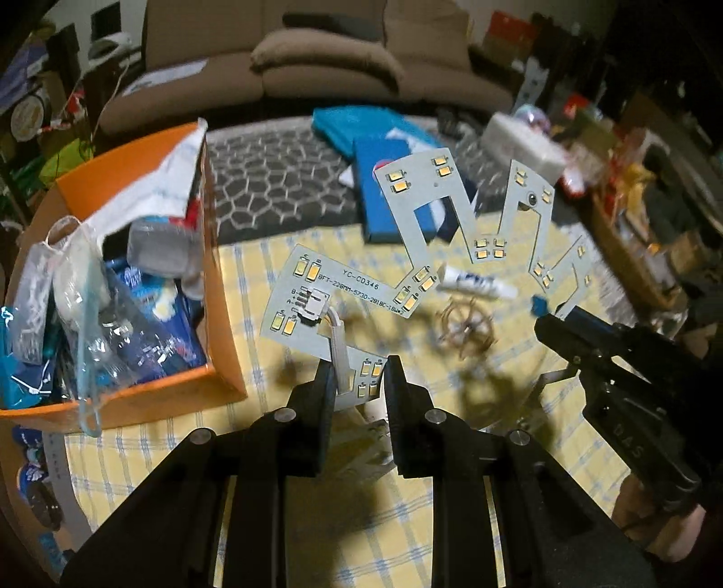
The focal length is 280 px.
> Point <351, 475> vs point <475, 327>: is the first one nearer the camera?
yep
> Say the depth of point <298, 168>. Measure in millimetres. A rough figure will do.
364mm
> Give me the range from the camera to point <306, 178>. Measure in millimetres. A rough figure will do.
354mm
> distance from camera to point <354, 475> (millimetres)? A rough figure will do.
183mm
